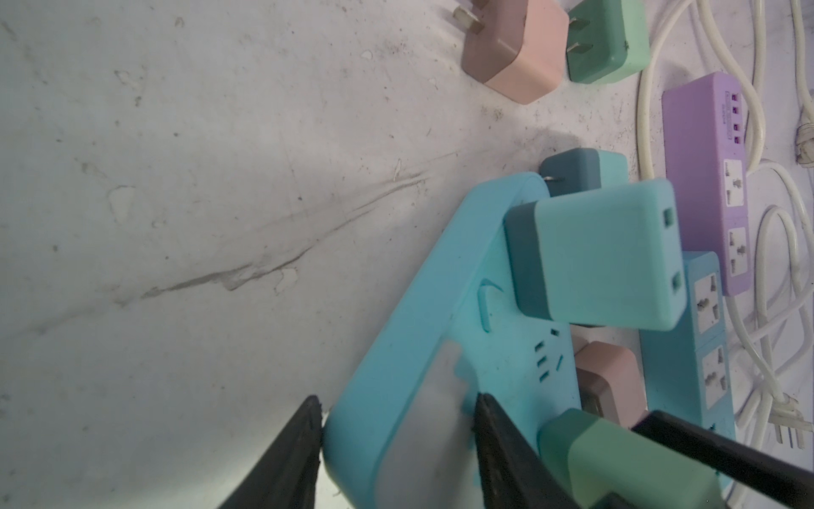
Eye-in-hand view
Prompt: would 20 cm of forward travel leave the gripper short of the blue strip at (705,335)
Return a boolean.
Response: false

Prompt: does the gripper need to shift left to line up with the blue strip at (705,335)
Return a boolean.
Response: false

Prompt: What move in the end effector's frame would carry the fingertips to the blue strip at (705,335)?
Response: 21.1 cm to the right / 5.0 cm down / 8.8 cm forward

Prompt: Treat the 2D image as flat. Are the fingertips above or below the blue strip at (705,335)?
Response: below

